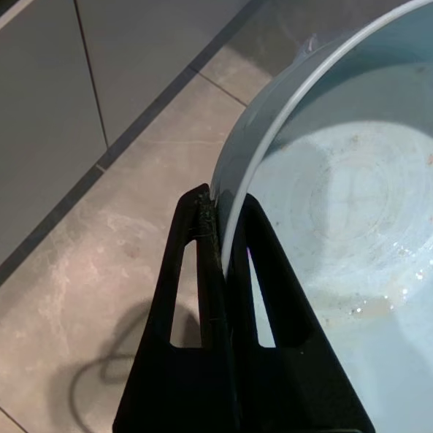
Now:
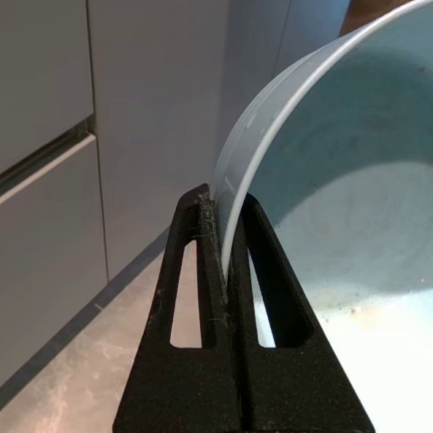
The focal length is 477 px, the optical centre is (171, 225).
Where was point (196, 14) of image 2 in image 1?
out of view
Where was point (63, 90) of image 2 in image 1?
out of view
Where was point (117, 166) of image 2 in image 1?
[106, 8]
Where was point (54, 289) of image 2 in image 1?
[38, 172]
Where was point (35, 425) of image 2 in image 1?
[37, 302]
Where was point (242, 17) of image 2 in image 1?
out of view
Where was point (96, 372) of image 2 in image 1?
[100, 246]
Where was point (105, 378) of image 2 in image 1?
[111, 252]
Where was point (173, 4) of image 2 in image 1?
out of view
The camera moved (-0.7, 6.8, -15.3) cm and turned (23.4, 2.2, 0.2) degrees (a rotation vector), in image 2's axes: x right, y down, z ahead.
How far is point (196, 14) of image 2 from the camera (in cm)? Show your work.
Same point in image 1: out of view, so can't triangulate
Depth ≈ 60.4 cm
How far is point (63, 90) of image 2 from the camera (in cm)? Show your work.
Same point in image 1: out of view, so can't triangulate
Depth ≈ 47.8 cm
